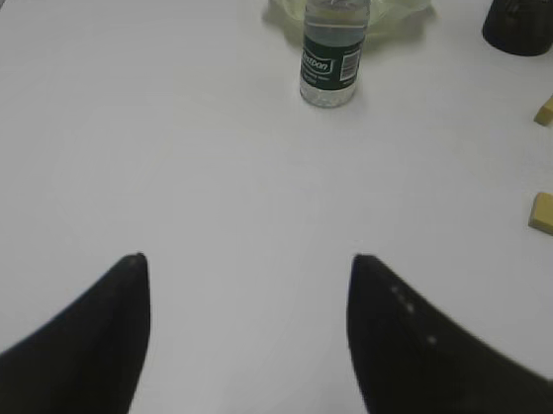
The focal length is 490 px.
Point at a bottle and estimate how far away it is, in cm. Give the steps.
Pixel: (338, 1)
Edges: (305, 20), (367, 25)
Apparent size = sqrt((367 - 305)^2 + (25 - 20)^2) = 62 px
Physical size ≈ 5.6 cm
Depth = focal length * physical size / apparent size = 490 * 5.6 / 62 = 44.3 cm
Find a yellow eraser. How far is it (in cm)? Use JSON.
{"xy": [540, 220], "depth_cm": 39.6}
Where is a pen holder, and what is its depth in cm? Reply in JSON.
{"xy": [518, 24], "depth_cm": 53.8}
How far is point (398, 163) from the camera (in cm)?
45.1
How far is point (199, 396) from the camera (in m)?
0.320
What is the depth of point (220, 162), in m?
0.457
